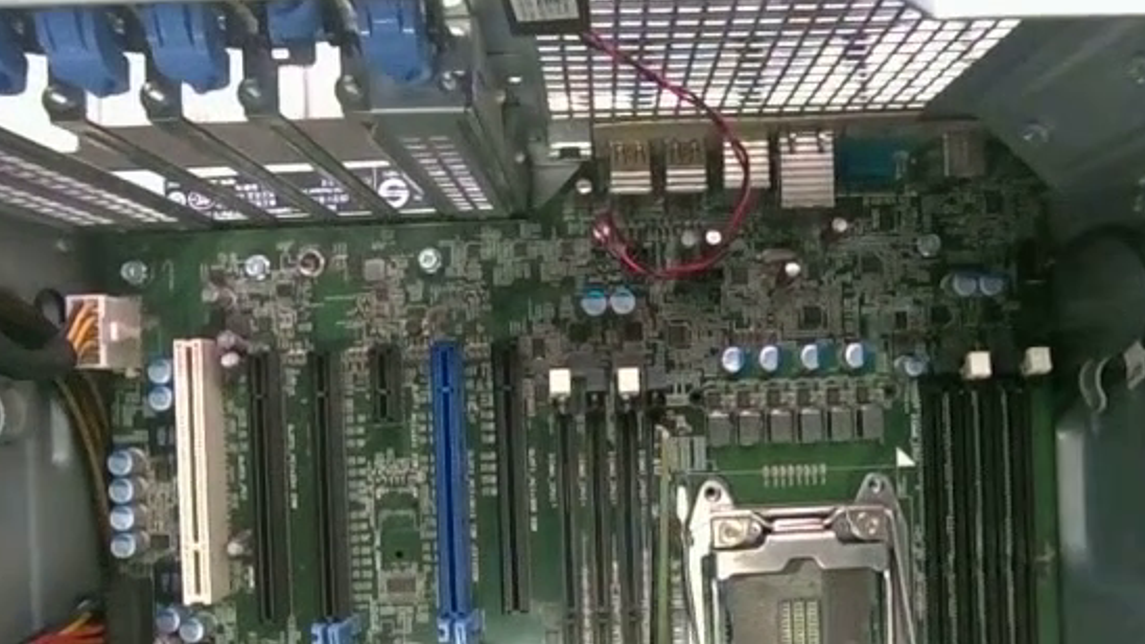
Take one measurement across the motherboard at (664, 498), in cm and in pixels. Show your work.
Actual size ≈ 31.6 cm
Endpoints: (117, 557), (1049, 457)
Size in the image = √((1049 − 117)² + (557 − 457)²) = 937 px
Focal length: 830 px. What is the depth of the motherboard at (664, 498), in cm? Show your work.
Depth = focal length × actual size ÷ size in the image = 830 × 31.6 ÷ 937 = 28.0 cm
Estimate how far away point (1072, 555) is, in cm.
27.8
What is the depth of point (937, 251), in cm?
28.1
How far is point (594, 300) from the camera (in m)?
0.273
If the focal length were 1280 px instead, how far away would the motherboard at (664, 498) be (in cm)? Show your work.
Depth = focal length × actual size ÷ size in the image = 1280 × 31.6 ÷ 937 = 43.2 cm
